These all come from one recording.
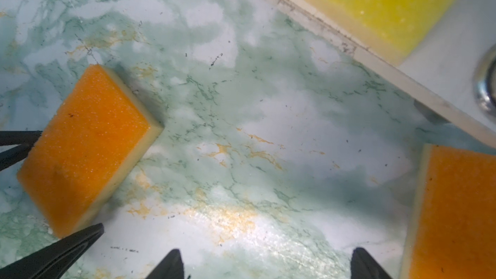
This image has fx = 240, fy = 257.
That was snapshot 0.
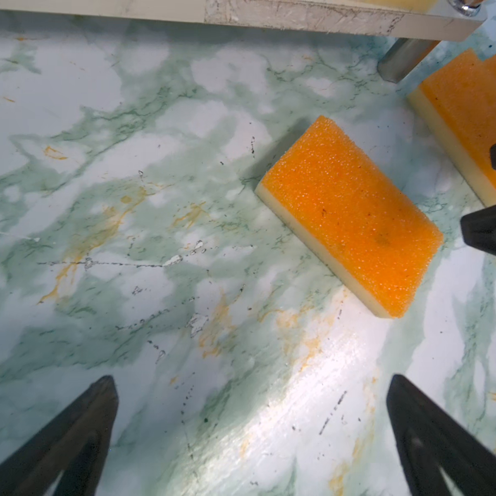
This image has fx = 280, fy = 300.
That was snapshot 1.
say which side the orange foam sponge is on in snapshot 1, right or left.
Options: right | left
right
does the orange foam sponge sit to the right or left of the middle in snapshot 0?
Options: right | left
left
